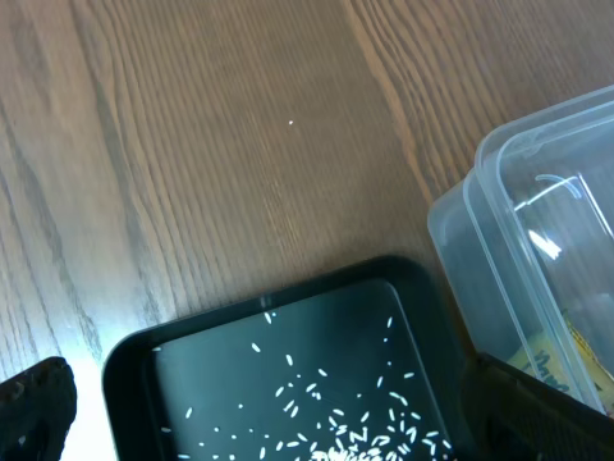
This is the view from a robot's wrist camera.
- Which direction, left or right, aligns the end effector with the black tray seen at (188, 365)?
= left
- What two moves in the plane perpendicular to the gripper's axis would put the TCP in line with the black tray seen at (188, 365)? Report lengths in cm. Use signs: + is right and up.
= [-4.6, -11.5]
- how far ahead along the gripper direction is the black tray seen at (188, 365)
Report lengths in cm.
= 12.4
